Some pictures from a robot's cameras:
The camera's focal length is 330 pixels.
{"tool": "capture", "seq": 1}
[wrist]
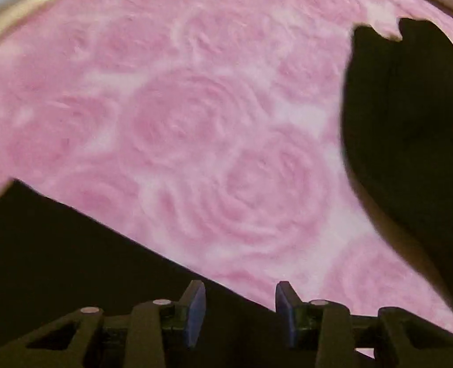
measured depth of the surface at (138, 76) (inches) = 13
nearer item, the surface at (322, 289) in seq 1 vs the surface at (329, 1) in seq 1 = surface at (322, 289) in seq 1
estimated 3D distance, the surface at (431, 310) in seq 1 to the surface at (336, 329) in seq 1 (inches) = 8
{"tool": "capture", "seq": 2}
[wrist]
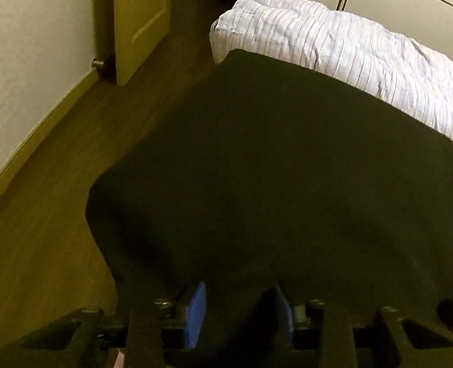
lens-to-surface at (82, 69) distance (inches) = 56
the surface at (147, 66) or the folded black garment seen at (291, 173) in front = folded black garment seen at (291, 173)
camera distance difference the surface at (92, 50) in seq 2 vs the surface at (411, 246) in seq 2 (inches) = 49
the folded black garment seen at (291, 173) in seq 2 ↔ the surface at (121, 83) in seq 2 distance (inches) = 62
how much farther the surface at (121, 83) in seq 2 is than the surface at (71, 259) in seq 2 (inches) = 23
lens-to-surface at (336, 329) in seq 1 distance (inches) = 3
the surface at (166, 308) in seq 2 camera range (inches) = 4
